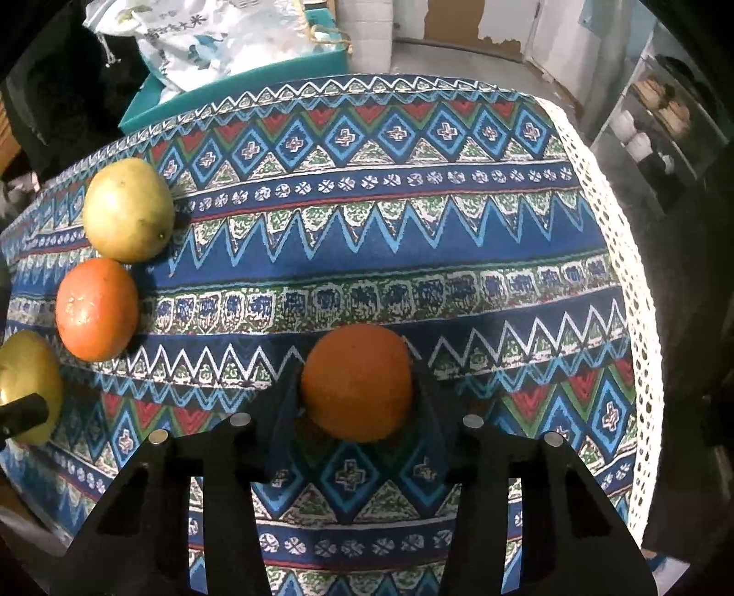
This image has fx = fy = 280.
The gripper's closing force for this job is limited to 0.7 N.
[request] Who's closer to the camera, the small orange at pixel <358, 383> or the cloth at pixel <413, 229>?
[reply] The small orange
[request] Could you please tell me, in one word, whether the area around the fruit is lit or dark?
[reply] Lit
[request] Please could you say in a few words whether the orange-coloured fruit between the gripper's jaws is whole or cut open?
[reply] It is whole.
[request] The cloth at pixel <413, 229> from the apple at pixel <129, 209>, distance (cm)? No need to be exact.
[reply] About 17 cm
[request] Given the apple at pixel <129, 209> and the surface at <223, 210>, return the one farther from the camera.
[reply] The surface at <223, 210>
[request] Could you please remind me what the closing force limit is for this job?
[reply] The closing force limit is 0.7 N.
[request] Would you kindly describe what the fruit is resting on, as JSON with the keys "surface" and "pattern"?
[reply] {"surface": "tablecloth", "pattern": "geometric bands with zigzags and diamonds"}
